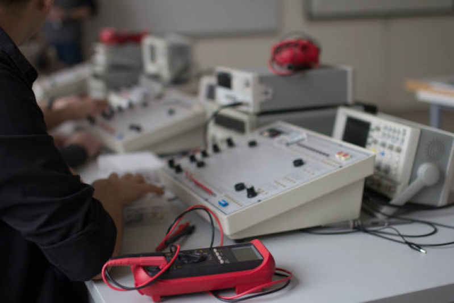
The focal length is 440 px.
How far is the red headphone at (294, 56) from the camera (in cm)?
150.0
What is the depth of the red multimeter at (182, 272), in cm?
82.7
